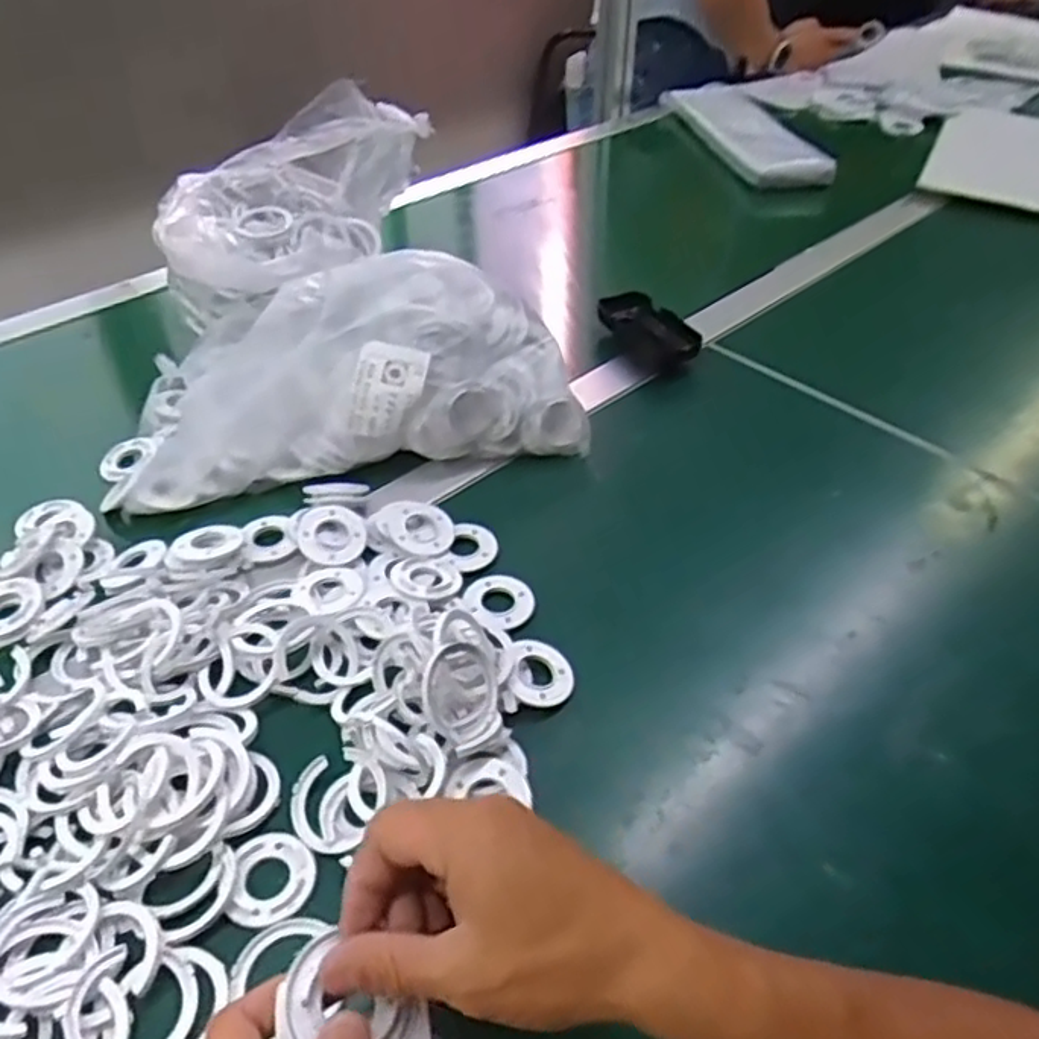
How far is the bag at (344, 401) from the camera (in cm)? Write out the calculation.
Endpoints: (105, 497), (590, 428)
Physical size: about 36.1 cm
Apparent size = sqrt((590 - 105)^2 + (497 - 428)^2) = 490 px
Focal length: about 850 px
Depth = focal length * physical size / apparent size = 850 * 36.1 / 490 = 62.6 cm
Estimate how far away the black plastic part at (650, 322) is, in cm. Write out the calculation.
Endpoints: (597, 303), (702, 342)
Physical size: about 10.1 cm
Apparent size = sqrt((702 - 597)^2 + (342 - 303)^2) = 112 px
Depth = focal length * physical size / apparent size = 850 * 10.1 / 112 = 76.7 cm
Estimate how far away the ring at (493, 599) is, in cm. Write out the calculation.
Endpoints: (462, 601), (535, 601)
Physical size: about 4.7 cm
Apparent size = 535 - 462 = 73 px
Depth = focal length * physical size / apparent size = 850 * 4.7 / 73 = 54.7 cm
